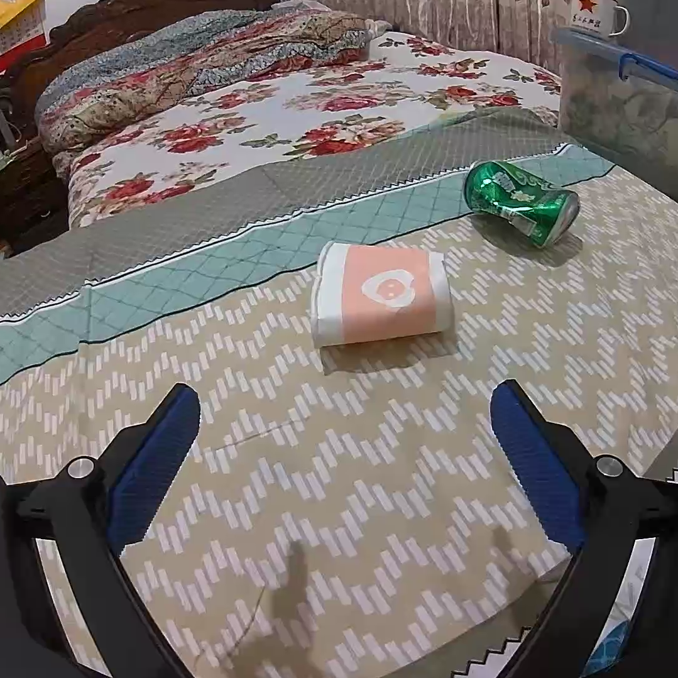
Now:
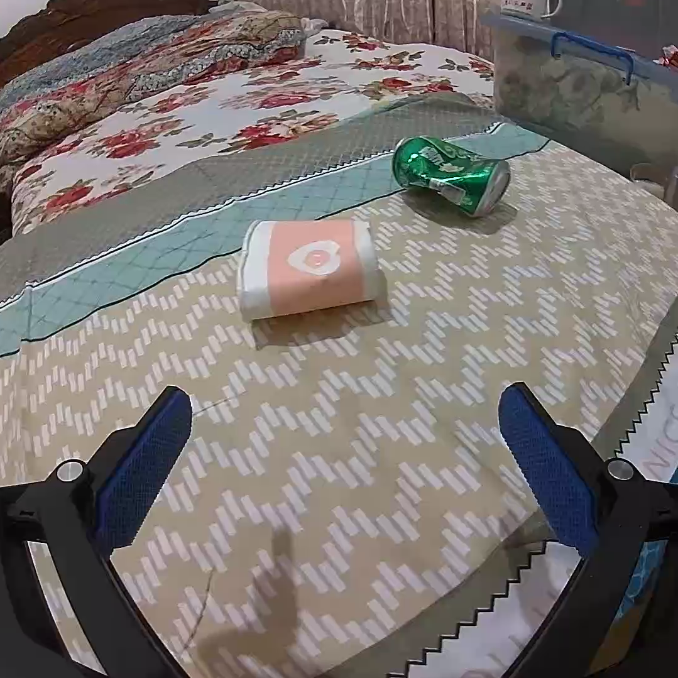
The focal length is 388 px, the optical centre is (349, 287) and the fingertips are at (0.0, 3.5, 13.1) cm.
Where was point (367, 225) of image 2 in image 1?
[440, 256]
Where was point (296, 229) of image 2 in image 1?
[370, 254]
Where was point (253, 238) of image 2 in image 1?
[327, 262]
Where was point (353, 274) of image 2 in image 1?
[426, 308]
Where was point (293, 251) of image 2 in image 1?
[367, 279]
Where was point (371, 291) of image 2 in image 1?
[442, 324]
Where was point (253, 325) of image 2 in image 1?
[322, 350]
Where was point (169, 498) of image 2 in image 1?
[228, 515]
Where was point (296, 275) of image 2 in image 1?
[370, 305]
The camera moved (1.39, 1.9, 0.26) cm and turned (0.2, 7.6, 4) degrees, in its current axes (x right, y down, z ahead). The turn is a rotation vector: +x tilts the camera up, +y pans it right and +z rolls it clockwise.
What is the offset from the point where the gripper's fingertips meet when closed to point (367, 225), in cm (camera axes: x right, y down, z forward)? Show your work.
Same point in image 1: (440, 256)
Lens distortion: small
Without the rotation = (440, 256) rotated by (-0.2, -7.6, -4) degrees = (385, 254)
Parallax in y = 254 - 225 = 29 px
Pixels from centre = 254 - 287 = -33 px
Depth = (focal length × move down - pixels from centre × move ahead) / parallax = (388 × 1.9 - (-33) × 0.26) / 29 = (737.2 - (-8.58)) / 29 = 745.78 / 29 = 25.7 cm
Right of the camera = (x - centre x) × depth / focal length = (367 - 349) × 25.7 / 388 = 1.2 cm
Down from the camera = (y - centre y) × depth / focal length = (225 - 287) × 25.7 / 388 = -4.1 cm
Offset = (right, down, depth) - fingertips = (1.2, -4.1, 25.7) - (0.0, 3.5, 13.1) = (1.2, -7.6, 12.6) cm
Between the fingers? no
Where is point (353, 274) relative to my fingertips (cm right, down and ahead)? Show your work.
Same point in image 1: (426, 308)
Lens distortion: small
Without the rotation = (426, 308) rotated by (-0.2, -7.6, -4) degrees = (375, 305)
Parallax in y = 305 - 274 = 31 px
Pixels from centre = 305 - 287 = 18 px
Depth = (focal length × move down - pixels from centre × move ahead) / parallax = (388 × 1.9 - 18 × 0.26) / 31 = (737.2 - 4.68) / 31 = 732.52 / 31 = 23.6 cm
Right of the camera = (x - centre x) × depth / focal length = (353 - 349) × 23.6 / 388 = 0.2 cm
Down from the camera = (y - centre y) × depth / focal length = (274 - 287) × 23.6 / 388 = -0.8 cm
Offset = (right, down, depth) - fingertips = (0.2, -0.8, 23.6) - (0.0, 3.5, 13.1) = (0.2, -4.3, 10.5) cm
Between the fingers? no
